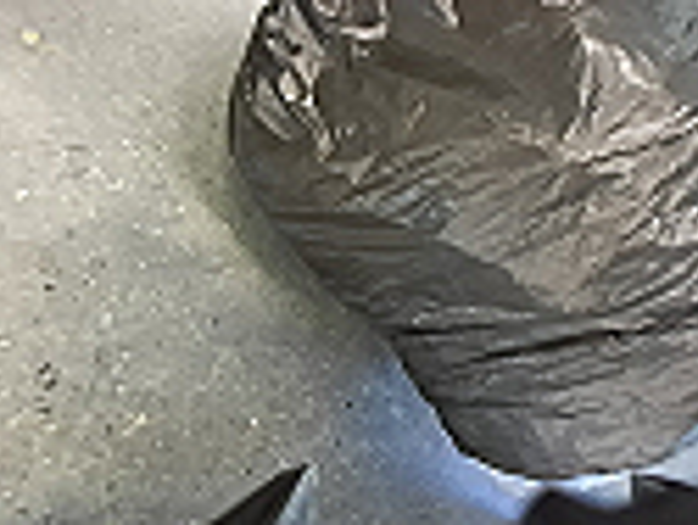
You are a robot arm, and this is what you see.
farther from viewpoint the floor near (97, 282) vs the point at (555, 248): the floor near (97, 282)
